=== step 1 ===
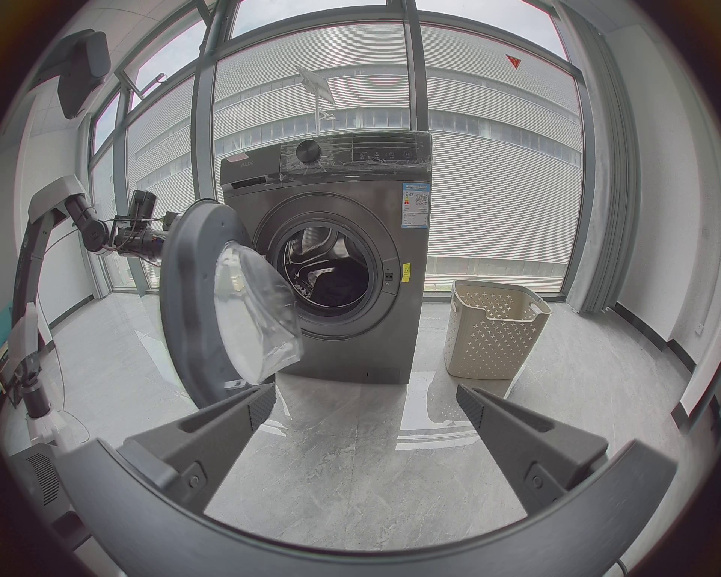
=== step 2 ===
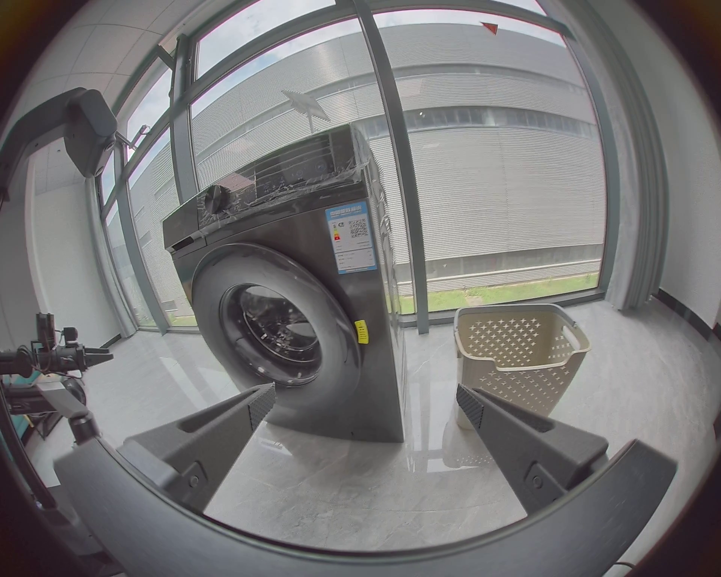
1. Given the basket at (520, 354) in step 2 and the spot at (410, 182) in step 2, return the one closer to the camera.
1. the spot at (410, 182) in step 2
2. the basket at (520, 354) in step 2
2.
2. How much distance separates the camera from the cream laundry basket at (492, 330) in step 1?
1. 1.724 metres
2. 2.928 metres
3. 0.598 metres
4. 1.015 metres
3.
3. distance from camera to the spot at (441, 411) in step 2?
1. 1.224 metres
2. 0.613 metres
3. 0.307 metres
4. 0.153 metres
2.
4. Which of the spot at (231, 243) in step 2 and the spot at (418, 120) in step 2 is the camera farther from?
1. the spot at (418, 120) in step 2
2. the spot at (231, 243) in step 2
1.
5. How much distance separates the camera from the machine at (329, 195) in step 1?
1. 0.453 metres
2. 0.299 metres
1.
